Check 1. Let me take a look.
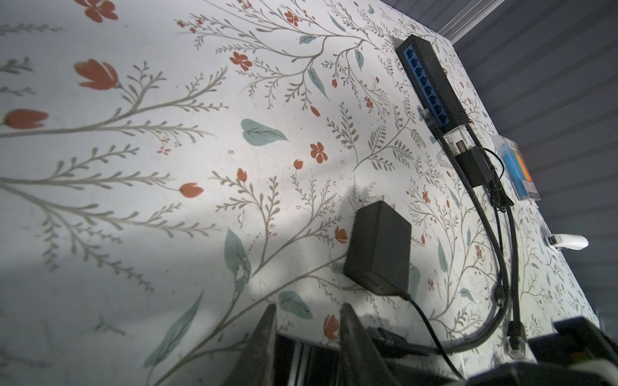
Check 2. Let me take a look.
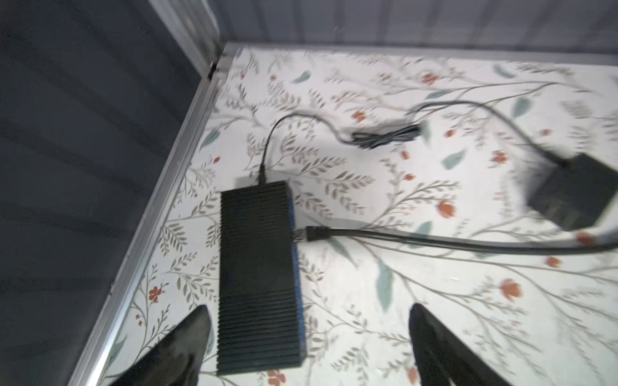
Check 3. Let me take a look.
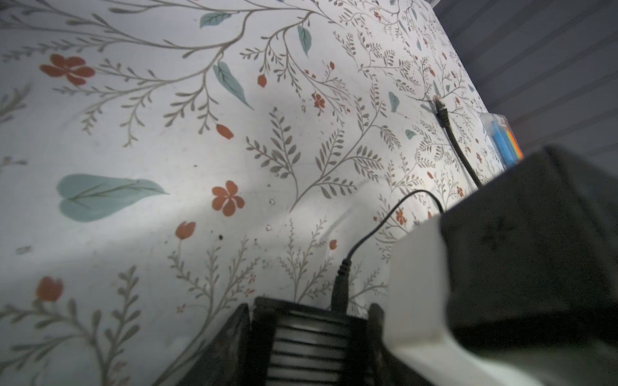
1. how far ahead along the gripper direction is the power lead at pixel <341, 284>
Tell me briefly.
The power lead at pixel <341, 284>: 2.2 centimeters.
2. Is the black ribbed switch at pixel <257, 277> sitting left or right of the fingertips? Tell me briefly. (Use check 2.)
Going by the photo, left.
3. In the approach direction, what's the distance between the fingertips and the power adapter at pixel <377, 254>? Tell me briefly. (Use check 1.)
I'd say 4.0 centimeters.
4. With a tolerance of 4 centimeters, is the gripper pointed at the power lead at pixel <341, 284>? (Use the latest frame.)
Yes
